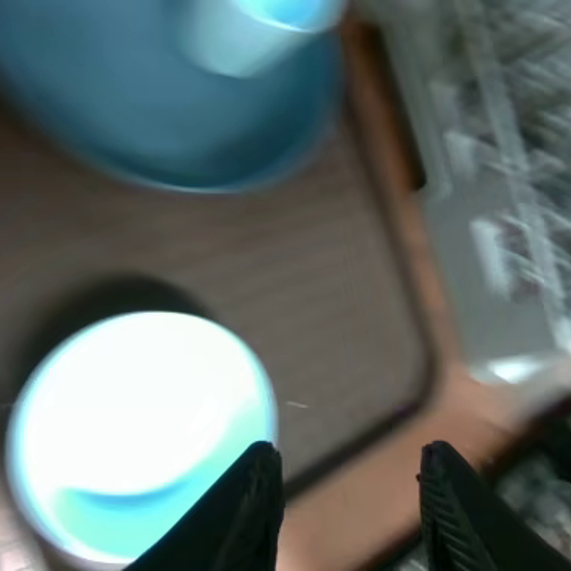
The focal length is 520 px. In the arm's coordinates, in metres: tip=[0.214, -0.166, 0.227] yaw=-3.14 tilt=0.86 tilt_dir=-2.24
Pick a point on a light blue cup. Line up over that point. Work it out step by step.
Light blue cup: pixel (145, 406)
Where the gripper would land: (94, 408)
Gap right in the picture: about 0.027 m
Gap up in the picture: about 0.001 m
Picture right, in the arm's axes = (cos(yaw), sin(yaw)) = (cos(-3.14), sin(-3.14)) = (-1.000, -0.002)
Picture up, in the arm's axes = (-sin(yaw), cos(yaw)) = (0.002, -1.000)
Move = gap right * picture right + gap up * picture up = 0.027 * (-1.000, -0.002) + 0.001 * (0.002, -1.000) = (-0.027, -0.001) m
New position = tip + move = (0.214, -0.166) + (-0.027, -0.001) = (0.187, -0.167) m
Length of the move = sqrt((-0.027)^2 + (-0.001)^2) = 0.027 m
Already lined up (within 0.02 m)? 0.027 >= 0.02, so no
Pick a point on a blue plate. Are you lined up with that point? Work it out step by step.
Blue plate: pixel (180, 127)
Where the gripper would land: (94, 408)
Gap right in the picture: about 0.034 m
Gap up in the picture: about 0.173 m
Picture right, in the arm's axes = (cos(yaw), sin(yaw)) = (cos(-3.14), sin(-3.14)) = (-1.000, -0.002)
Picture up, in the arm's axes = (-sin(yaw), cos(yaw)) = (0.002, -1.000)
Move = gap right * picture right + gap up * picture up = 0.034 * (-1.000, -0.002) + 0.173 * (0.002, -1.000) = (-0.034, -0.173) m
New position = tip + move = (0.214, -0.166) + (-0.034, -0.173) = (0.180, -0.339) m
Length of the move = sqrt((-0.034)^2 + (-0.173)^2) = 0.176 m
Lined up (within 0.02 m)? 0.176 >= 0.02, so no
